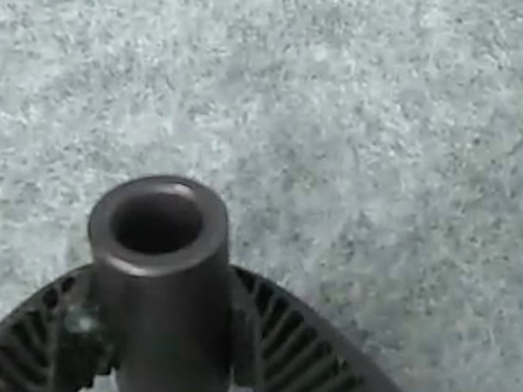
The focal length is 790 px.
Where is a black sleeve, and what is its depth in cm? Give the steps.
Position in the image: (162, 290)
Edge pixels: (96, 301), (232, 297)
Apparent size = √((232 − 96)² + (301 − 297)²) = 136 px
True size ≈ 1.9 cm
Distance = focal length × true size / apparent size = 790 × 1.9 / 136 = 11.0 cm
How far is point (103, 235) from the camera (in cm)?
10.7
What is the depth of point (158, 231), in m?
0.12
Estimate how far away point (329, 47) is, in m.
0.16
